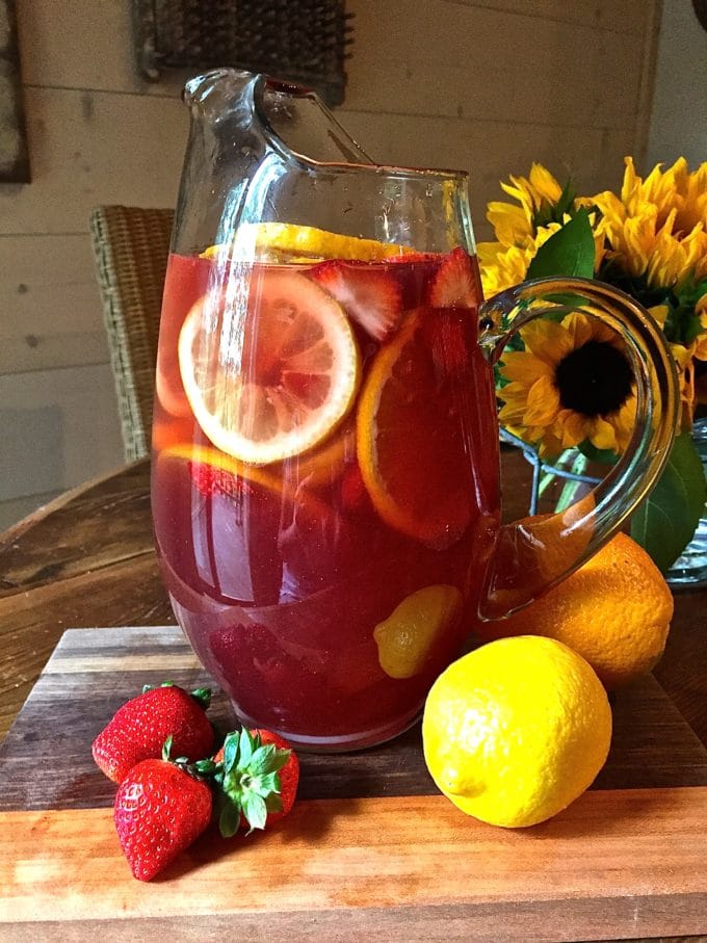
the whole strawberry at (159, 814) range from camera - 43.2 cm
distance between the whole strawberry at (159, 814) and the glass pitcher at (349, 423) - 14.5 cm
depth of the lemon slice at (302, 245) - 44.7 cm
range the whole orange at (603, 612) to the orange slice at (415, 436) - 11.5 cm
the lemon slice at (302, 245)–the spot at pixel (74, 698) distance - 21.2 cm
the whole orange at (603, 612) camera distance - 51.0 cm
